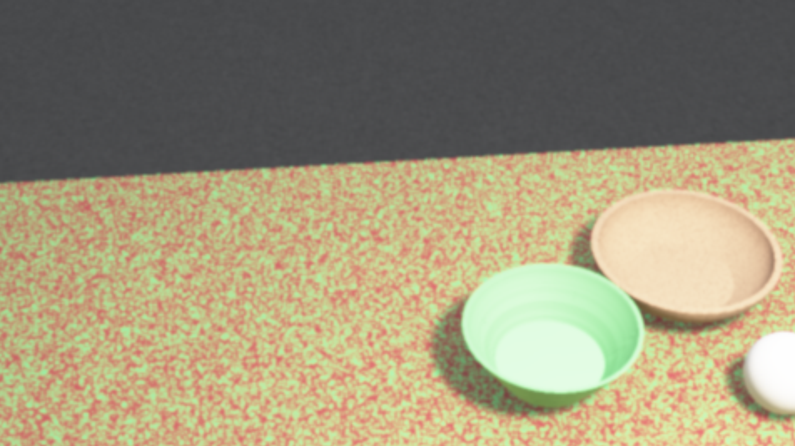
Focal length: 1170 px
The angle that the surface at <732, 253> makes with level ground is 36 deg.
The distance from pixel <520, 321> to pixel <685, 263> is 11.1 cm.
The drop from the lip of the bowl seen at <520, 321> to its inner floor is 2.6 cm.
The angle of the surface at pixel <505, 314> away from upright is 32 deg.
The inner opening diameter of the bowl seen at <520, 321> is 8.7 cm.
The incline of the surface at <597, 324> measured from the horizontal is 58 deg.
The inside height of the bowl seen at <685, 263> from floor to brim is 2.2 cm.
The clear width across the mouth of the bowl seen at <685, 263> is 9.6 cm.
